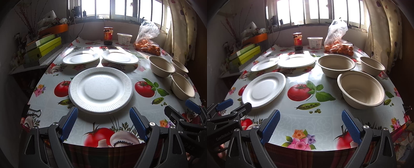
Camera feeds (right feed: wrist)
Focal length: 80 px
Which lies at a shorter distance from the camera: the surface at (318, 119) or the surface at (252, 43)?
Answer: The surface at (318, 119).
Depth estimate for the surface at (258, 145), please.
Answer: Approx. 4.0 centimeters.
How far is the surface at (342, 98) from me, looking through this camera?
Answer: Approx. 19.2 centimeters.
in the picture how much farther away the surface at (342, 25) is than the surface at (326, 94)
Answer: Approx. 11.8 centimeters.
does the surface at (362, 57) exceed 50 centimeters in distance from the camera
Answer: No.
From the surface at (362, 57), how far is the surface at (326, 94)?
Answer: Approx. 27.0 centimeters.
